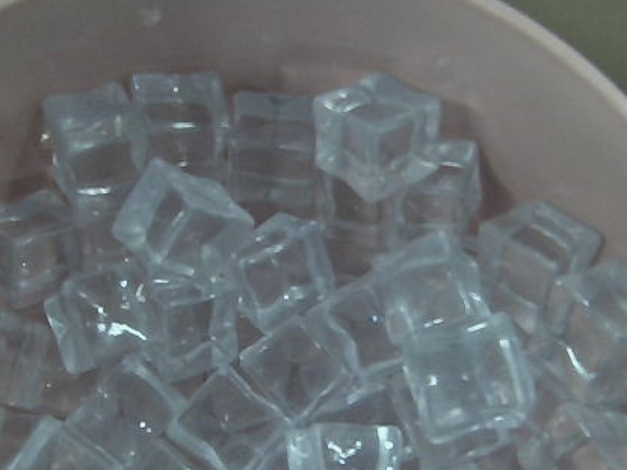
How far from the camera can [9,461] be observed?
161mm

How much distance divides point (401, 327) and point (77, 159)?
3.43 inches

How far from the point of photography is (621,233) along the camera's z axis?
16.3 centimetres

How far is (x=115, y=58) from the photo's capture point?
0.531ft

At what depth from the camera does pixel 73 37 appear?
15.1 centimetres

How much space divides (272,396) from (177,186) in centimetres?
5.7

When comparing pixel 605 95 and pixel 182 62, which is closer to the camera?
pixel 605 95

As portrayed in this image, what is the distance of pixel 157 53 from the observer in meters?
0.166

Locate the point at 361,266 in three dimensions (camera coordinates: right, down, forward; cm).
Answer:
(1.3, 0.8, 18.3)

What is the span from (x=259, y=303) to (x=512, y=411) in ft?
0.213

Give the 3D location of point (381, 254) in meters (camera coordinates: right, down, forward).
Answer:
(0.017, 0.005, 0.181)

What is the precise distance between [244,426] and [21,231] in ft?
0.234

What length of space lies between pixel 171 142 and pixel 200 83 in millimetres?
16

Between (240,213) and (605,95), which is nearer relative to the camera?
(605,95)

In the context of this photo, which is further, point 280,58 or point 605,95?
point 280,58

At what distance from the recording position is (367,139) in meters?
0.163

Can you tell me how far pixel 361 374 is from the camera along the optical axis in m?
0.173

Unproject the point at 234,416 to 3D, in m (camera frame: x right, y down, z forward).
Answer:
(-0.020, 0.045, 0.172)

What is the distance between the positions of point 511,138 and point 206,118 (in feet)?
0.243

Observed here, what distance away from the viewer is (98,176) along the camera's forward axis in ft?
0.552

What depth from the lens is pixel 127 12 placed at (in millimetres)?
151
